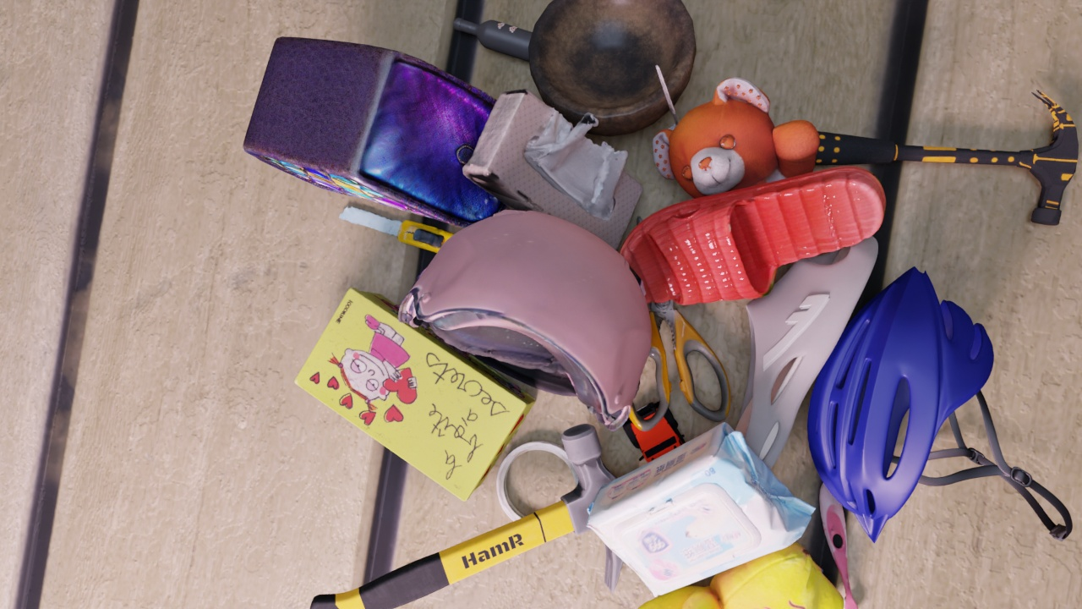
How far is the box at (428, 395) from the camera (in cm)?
81.0
